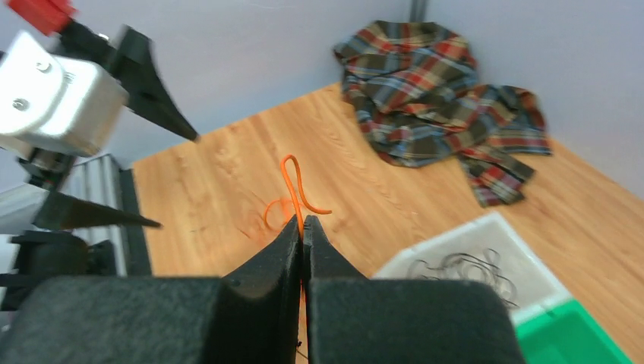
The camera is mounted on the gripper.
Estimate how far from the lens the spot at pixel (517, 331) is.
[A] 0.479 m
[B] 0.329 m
[B] 0.329 m
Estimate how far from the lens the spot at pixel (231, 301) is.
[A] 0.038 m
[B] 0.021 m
[A] 0.038 m
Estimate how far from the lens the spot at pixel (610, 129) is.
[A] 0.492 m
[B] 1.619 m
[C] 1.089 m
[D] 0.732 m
[A] 0.492 m
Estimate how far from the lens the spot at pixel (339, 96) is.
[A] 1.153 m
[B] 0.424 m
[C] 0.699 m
[C] 0.699 m
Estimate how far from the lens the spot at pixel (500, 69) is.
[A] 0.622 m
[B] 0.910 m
[A] 0.622 m
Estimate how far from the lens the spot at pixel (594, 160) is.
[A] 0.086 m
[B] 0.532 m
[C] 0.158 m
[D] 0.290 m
[B] 0.532 m
